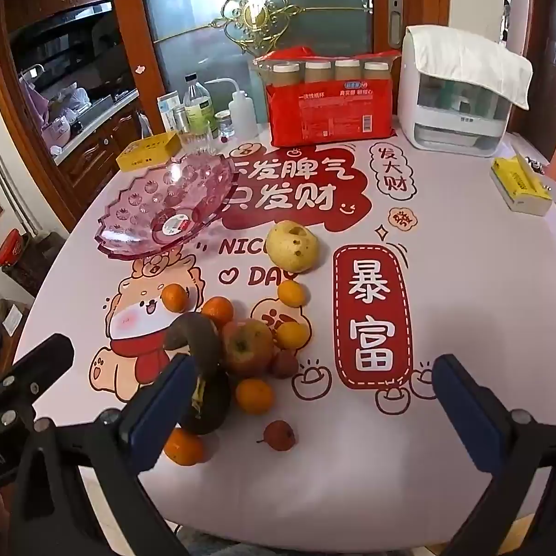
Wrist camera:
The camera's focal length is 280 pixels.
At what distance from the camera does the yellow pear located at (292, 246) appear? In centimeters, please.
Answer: 34.7
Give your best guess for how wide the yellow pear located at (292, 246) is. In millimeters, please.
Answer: 75
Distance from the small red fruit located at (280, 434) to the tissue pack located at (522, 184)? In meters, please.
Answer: 0.578
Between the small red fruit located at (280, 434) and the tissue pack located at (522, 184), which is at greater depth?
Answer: tissue pack
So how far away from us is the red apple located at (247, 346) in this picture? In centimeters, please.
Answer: 27.3
